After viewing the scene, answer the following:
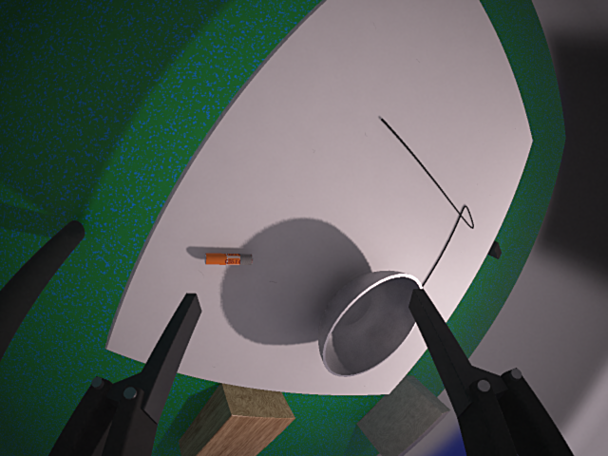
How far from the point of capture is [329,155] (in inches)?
9.84

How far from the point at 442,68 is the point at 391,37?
99 mm

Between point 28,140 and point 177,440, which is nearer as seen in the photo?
point 28,140

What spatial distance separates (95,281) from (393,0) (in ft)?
4.172

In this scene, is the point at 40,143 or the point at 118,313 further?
the point at 40,143

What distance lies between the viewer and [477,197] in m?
0.401

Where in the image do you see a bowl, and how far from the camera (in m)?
(367, 322), 0.350 m

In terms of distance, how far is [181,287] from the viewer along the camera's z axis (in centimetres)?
22.6

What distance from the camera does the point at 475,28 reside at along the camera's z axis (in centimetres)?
28.4

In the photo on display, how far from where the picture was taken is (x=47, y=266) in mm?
468

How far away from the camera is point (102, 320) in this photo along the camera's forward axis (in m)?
0.895

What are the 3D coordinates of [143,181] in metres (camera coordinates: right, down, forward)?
(-0.595, -0.171, 0.839)

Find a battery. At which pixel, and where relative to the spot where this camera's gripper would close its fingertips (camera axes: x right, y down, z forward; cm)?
(228, 258), offset (-6.9, -0.6, 11.6)

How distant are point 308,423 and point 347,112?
2.440 m

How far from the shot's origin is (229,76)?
2.781ft

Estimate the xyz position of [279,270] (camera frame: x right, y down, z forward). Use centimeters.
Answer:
(-2.5, 4.4, 26.8)

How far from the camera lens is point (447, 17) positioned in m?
0.255

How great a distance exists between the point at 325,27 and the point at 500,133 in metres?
0.408

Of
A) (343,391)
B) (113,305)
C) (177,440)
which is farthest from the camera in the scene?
(177,440)
